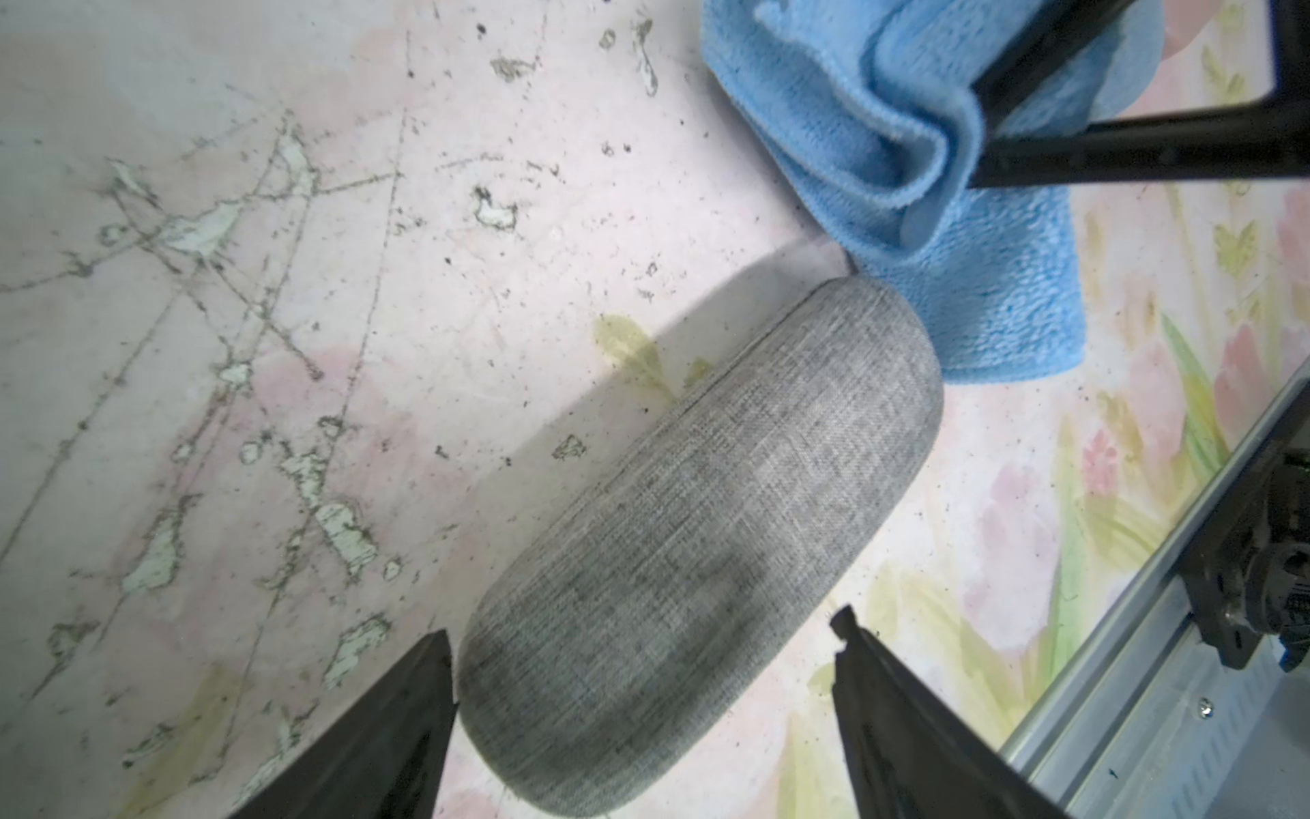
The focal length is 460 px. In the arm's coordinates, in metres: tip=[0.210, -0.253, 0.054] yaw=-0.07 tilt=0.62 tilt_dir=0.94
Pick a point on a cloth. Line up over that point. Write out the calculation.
Cloth: pixel (991, 284)
Where the gripper would land: (638, 648)
Offset right in the picture ≈ 0.104 m
Offset up in the picture ≈ 0.083 m
Picture right, in the arm's axes = (cos(yaw), sin(yaw)) = (cos(-0.07), sin(-0.07)) = (0.998, -0.070)
Picture up, in the arm's axes = (-sin(yaw), cos(yaw)) = (0.070, 0.998)
Move = offset right · picture right + offset up · picture up = 0.104 · (0.998, -0.070) + 0.083 · (0.070, 0.998) = (0.110, 0.076) m
Goal = tip + move = (0.210, -0.253) + (0.110, 0.076) = (0.320, -0.177) m
Length of the move = √(0.110² + 0.076²) = 0.134 m
Lined up before the move (within 0.02 m)? 0.134 ≥ 0.02, so no
